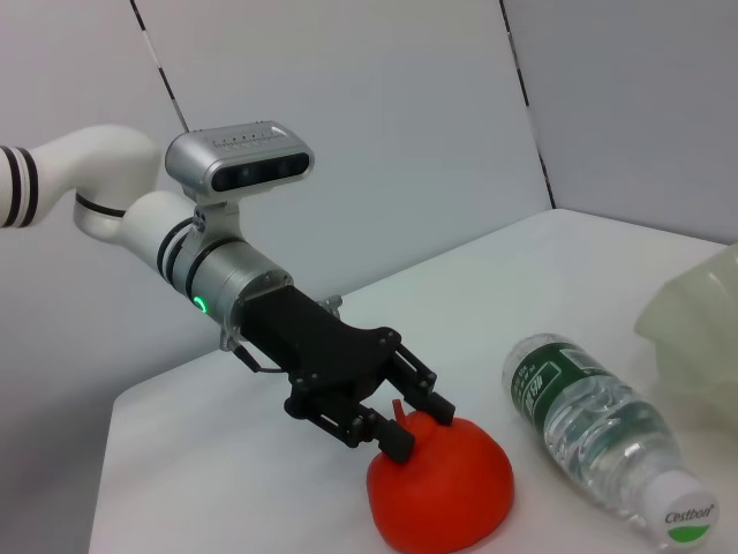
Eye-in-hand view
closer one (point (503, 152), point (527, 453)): Point (527, 453).
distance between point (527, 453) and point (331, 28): 54.6 centimeters.
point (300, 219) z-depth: 84.8 centimeters.
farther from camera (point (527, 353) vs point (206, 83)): Point (206, 83).
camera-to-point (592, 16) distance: 70.0 centimeters.
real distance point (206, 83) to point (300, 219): 18.6 centimeters.
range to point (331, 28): 79.9 centimeters.
